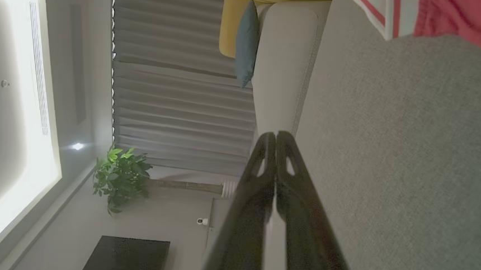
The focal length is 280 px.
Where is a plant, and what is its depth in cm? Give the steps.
Position in the image: (119, 174)
Endpoints: (117, 212), (124, 153)
Size in pixels = sqrt((124 - 117)^2 + (212 - 153)^2) = 59 px
Actual size: about 74.4 cm
Distance = focal length * actual size / size in pixels = 280 * 74.4 / 59 = 353.1 cm
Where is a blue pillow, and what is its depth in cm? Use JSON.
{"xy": [246, 37], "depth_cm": 176.2}
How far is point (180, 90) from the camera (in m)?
3.942
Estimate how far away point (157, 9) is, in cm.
352.8
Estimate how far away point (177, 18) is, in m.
3.584
